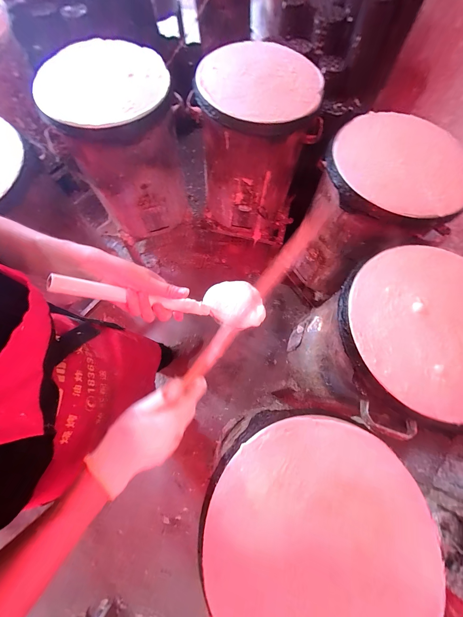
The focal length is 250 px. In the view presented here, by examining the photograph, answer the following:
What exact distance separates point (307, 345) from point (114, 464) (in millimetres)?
621

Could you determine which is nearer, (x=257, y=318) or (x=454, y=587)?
(x=257, y=318)

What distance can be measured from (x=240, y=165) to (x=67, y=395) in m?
0.818

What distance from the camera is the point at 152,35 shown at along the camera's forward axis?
1.331m

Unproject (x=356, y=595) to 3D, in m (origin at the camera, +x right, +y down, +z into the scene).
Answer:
(0.190, 0.435, 0.376)

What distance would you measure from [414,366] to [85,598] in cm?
148.3

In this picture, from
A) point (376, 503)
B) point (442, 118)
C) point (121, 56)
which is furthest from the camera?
point (442, 118)

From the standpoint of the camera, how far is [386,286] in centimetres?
54.3

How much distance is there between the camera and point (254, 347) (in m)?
1.306

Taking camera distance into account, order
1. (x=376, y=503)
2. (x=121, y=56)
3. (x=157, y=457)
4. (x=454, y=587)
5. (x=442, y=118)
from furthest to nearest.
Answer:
(x=442, y=118), (x=121, y=56), (x=454, y=587), (x=376, y=503), (x=157, y=457)

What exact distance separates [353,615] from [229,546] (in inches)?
7.97

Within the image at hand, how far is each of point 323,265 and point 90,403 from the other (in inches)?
31.86

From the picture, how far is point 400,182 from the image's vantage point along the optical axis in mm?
630

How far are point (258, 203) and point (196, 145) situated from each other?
0.970 meters

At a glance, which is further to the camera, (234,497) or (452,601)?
(452,601)

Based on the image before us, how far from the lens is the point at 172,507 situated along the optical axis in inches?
42.88

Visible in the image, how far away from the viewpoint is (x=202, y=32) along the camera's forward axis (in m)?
1.508

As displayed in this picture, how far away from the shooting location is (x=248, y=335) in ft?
4.321

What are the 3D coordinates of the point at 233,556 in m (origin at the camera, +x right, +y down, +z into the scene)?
(0.003, 0.392, 0.393)

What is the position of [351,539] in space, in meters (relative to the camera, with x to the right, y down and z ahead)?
(0.191, 0.368, 0.395)

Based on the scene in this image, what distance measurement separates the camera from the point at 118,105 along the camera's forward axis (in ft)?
2.290

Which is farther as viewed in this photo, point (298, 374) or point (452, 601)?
point (452, 601)

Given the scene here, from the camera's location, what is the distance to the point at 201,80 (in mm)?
714
